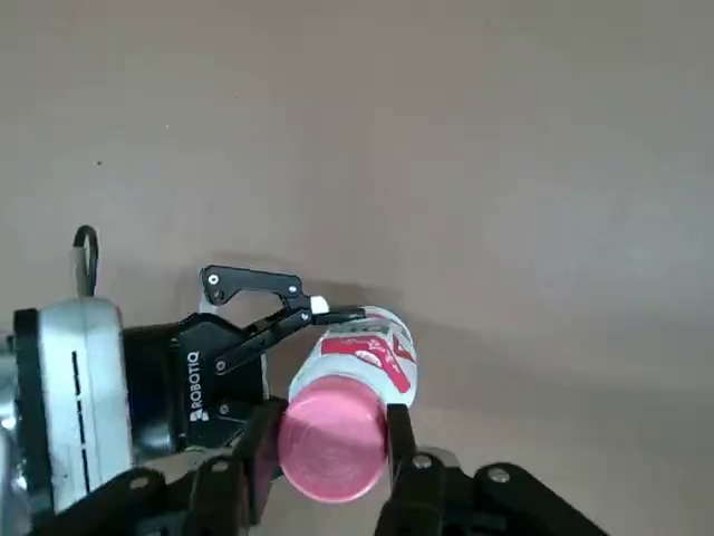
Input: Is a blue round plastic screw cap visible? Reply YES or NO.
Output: NO.
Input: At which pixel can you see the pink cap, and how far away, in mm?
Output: <331, 439>, 136 mm
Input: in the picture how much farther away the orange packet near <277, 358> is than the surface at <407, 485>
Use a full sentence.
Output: I don't see an orange packet.
